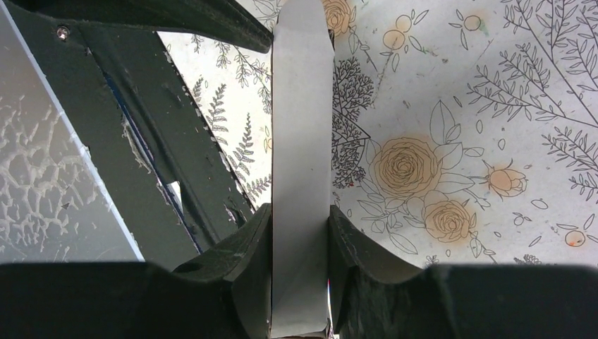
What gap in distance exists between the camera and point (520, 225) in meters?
0.175

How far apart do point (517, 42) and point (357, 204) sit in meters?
0.128

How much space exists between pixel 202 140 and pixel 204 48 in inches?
2.67

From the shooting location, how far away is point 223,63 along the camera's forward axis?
0.219 meters

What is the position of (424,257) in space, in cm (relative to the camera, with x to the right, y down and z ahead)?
(7.9, 5.4, 19.5)

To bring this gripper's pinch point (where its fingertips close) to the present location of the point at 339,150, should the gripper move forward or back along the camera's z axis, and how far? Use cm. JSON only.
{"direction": "forward", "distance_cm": 5.3}

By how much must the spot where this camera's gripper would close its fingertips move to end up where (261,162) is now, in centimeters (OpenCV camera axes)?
(-2.9, -2.6, 7.2)

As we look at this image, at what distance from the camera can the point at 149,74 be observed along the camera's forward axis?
0.241 metres

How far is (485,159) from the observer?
176 millimetres

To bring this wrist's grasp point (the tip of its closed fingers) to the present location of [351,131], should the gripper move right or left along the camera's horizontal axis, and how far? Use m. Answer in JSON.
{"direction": "right", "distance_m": 0.033}

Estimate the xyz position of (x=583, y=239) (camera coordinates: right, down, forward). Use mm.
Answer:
(155, 37, 166)

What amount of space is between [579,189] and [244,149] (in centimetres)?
20.4

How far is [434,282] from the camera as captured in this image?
3.3cm

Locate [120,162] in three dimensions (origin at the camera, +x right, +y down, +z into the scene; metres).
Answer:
(-0.155, -0.009, 0.260)

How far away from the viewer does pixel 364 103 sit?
0.193m

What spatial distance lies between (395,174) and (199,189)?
0.488 feet

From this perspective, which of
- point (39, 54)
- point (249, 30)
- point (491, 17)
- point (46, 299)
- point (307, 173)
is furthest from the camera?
point (39, 54)

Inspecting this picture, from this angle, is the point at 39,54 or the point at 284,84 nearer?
the point at 284,84

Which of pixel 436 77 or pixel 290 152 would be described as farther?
pixel 436 77

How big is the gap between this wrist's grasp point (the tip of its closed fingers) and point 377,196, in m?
0.070

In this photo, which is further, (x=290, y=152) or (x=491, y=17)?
(x=491, y=17)

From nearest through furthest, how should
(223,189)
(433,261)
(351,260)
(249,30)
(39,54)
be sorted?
(351,260) < (249,30) < (433,261) < (223,189) < (39,54)

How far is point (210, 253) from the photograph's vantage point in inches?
3.32

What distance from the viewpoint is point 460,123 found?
6.98 inches

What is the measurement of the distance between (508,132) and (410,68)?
0.066 m

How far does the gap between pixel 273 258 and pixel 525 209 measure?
0.489 ft

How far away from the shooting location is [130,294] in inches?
1.23
